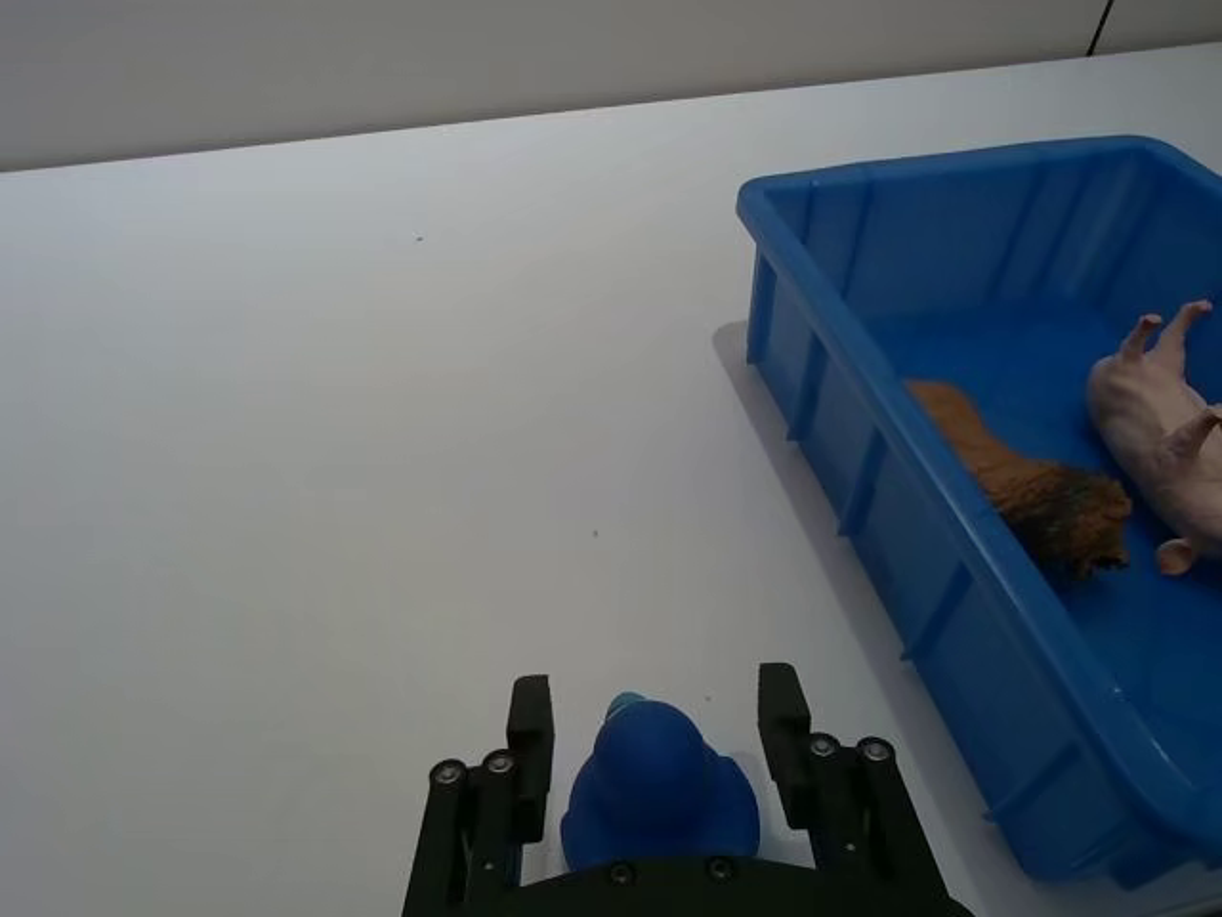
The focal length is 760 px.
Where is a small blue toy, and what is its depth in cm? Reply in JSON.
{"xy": [655, 793], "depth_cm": 14.7}
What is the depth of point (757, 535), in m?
0.257
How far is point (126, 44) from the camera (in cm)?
42.0
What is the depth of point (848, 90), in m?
0.526
